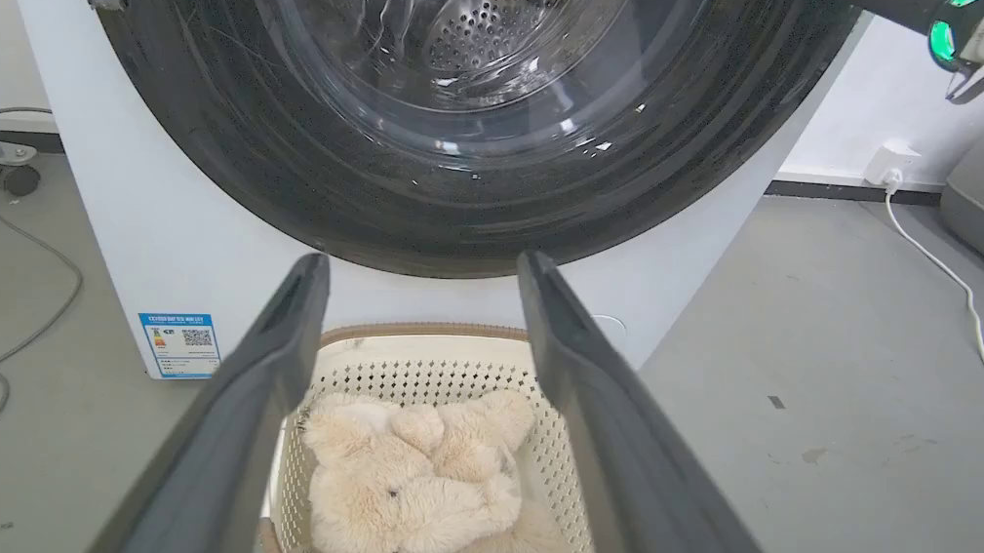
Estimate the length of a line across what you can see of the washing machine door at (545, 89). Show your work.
Real size ≈ 47.8 cm
Opposite edges: (135, 89), (811, 89)
Size in the image = 811 − 135 = 676 px
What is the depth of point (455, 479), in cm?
42.0
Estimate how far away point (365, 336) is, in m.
0.485
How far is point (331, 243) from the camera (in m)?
0.398
